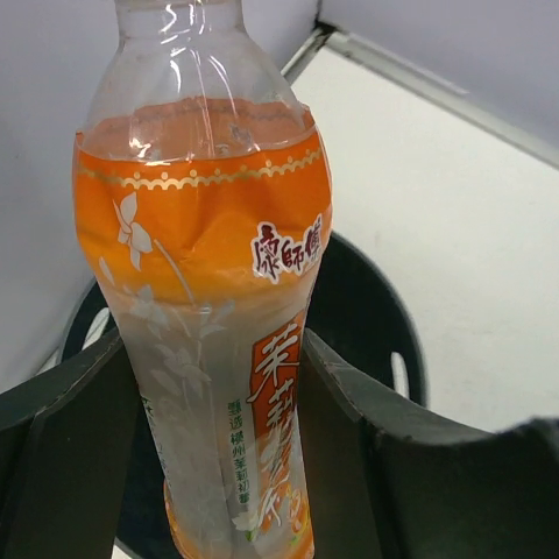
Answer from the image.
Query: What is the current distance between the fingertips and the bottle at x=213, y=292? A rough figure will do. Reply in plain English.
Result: 6 centimetres in a straight line.
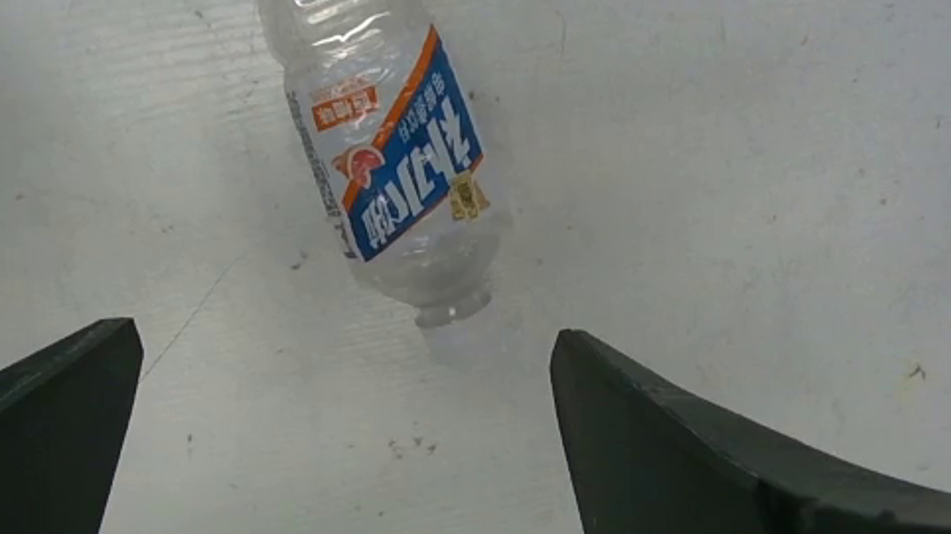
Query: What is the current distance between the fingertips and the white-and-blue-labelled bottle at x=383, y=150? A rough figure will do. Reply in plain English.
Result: 14 centimetres in a straight line.
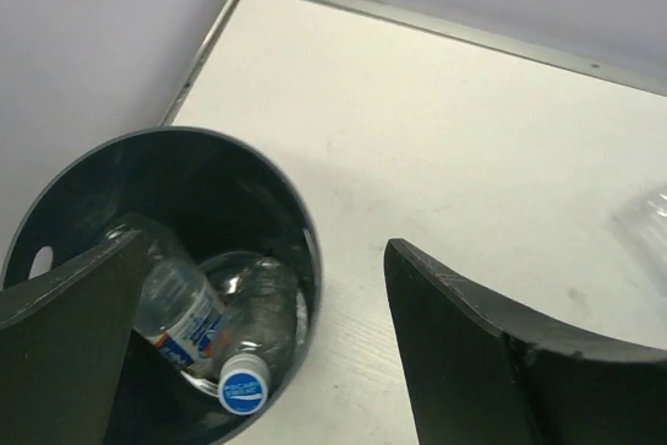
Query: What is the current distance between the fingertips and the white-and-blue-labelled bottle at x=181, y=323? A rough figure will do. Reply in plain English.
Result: 20 centimetres in a straight line.
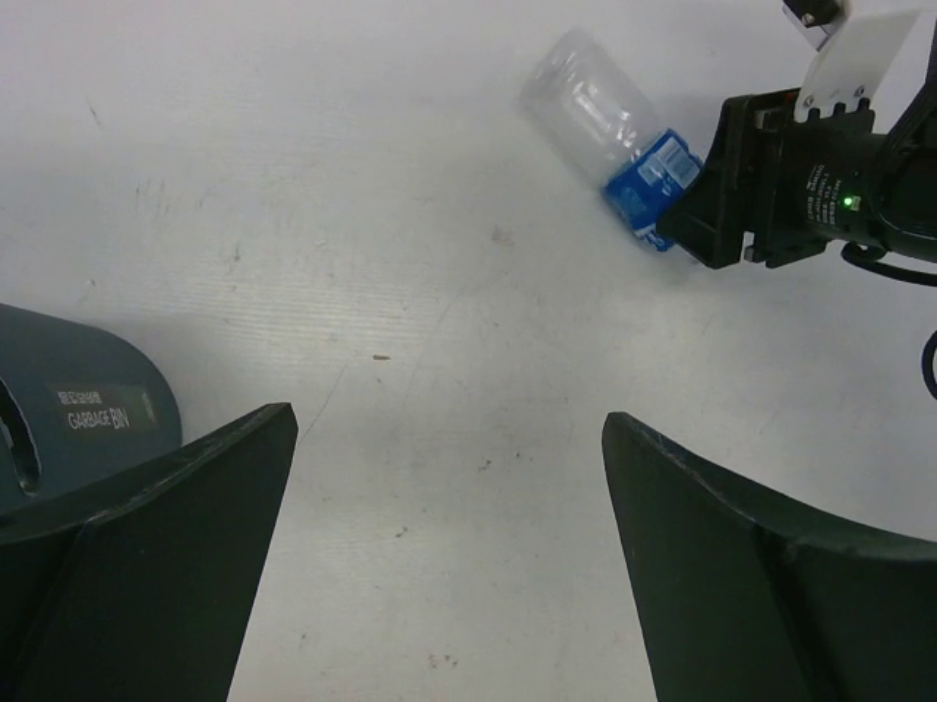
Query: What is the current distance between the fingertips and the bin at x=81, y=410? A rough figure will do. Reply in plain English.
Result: 19 centimetres in a straight line.
